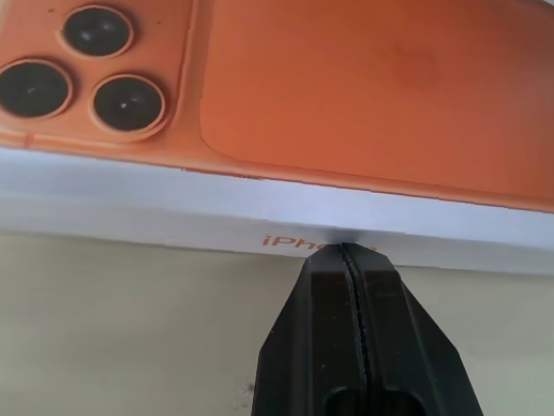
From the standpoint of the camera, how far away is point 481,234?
0.09 m

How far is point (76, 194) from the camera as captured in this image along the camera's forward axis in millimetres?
80

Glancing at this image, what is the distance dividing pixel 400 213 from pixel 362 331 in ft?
0.10

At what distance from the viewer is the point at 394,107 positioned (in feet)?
0.32

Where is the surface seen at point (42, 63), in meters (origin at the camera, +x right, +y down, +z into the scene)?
(-0.045, -0.028, 0.084)

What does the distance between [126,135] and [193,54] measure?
0.076 feet

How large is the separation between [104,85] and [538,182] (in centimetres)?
9.7

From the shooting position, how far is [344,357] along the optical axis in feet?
0.20

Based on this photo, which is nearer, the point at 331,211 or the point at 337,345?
the point at 337,345

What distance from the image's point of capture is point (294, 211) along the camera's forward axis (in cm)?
8.3

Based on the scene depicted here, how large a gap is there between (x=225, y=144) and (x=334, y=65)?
0.03m

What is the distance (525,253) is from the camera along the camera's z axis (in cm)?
9.5

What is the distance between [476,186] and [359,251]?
3.2 cm

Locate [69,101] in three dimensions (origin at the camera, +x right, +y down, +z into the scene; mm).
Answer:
(-40, -20, 83)

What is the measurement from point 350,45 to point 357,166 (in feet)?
0.10

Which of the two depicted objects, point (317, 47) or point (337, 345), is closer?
point (337, 345)

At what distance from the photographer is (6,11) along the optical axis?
87 mm

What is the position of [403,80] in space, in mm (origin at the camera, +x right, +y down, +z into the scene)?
(30, -30, 99)

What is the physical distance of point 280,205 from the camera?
0.08 metres

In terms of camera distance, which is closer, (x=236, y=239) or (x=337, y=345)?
(x=337, y=345)

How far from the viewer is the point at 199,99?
88 mm
